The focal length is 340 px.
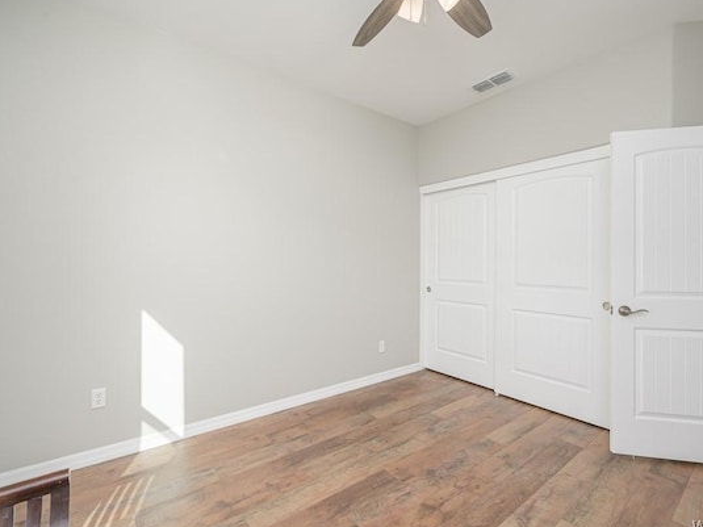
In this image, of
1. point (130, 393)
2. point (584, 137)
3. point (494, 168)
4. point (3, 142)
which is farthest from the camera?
point (494, 168)

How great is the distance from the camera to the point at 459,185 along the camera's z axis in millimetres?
3556

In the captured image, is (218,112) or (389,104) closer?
(218,112)

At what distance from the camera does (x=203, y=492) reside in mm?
1868

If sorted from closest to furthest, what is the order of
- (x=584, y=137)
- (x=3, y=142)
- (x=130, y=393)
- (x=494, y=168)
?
1. (x=3, y=142)
2. (x=130, y=393)
3. (x=584, y=137)
4. (x=494, y=168)

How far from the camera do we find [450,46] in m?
2.50

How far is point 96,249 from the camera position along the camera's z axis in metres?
2.11

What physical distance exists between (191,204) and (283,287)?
0.96 meters

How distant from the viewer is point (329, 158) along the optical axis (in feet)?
10.5

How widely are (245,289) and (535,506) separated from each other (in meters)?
2.25

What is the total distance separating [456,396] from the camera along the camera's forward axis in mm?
3171

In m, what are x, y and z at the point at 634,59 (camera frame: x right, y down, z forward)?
(1.98, -1.43, 2.46)

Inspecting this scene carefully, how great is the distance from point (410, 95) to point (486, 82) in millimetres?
659

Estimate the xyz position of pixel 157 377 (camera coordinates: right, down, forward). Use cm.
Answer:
(-131, 77, 230)

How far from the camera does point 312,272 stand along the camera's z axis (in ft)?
10.1

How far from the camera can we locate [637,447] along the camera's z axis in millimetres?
2234

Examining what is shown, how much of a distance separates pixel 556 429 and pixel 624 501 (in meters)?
0.77

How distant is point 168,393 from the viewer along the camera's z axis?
235cm

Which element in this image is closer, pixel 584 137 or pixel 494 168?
pixel 584 137

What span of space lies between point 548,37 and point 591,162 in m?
0.96

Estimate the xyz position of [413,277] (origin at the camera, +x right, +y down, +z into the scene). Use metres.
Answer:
(0.69, 0.16, 3.90)

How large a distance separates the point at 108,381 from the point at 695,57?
431 cm
